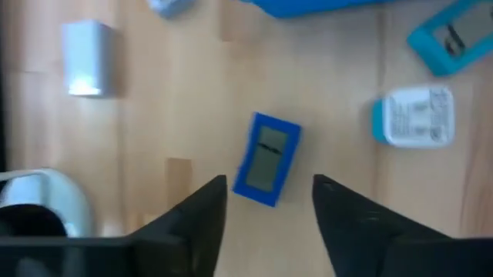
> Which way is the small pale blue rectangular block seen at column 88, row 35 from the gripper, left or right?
left
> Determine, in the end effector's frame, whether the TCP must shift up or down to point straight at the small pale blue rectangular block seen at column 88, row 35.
up
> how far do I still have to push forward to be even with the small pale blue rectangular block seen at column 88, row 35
5.2 inches
